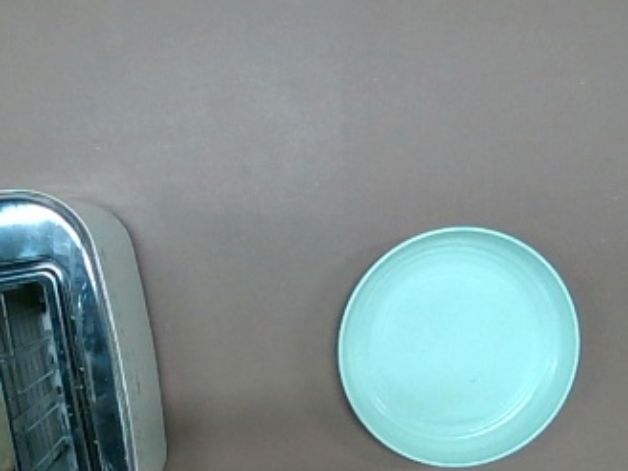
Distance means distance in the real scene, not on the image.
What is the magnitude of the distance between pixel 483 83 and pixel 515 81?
0.027 m

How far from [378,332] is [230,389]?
0.435 feet

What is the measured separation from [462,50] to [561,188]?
0.459 ft

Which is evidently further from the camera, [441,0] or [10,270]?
[441,0]

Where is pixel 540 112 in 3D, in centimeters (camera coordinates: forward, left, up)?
(63.9, -18.4, 9.9)

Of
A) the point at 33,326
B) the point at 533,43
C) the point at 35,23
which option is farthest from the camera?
the point at 533,43

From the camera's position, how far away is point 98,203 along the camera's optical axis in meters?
0.603

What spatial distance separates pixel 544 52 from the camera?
0.639 m

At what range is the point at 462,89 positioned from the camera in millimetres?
632

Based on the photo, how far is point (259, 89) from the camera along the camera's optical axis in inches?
24.24

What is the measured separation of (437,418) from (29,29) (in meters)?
0.463

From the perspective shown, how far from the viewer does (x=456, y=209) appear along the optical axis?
2.076 ft

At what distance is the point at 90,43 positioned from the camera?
60.2 cm

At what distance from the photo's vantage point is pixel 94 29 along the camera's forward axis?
60.2 cm

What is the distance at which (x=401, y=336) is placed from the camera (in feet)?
2.042

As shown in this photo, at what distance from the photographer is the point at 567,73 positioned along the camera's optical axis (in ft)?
2.103

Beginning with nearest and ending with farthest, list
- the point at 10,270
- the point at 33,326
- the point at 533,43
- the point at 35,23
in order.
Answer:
the point at 10,270 → the point at 33,326 → the point at 35,23 → the point at 533,43

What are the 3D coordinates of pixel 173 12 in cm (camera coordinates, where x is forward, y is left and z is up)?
(60.8, 11.4, 17.8)

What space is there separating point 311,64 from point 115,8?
163 mm

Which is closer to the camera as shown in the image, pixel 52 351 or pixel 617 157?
pixel 52 351

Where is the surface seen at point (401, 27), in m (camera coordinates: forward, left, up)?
(0.627, -0.069, 0.166)

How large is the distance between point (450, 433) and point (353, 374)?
0.328 ft

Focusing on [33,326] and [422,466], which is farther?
[422,466]
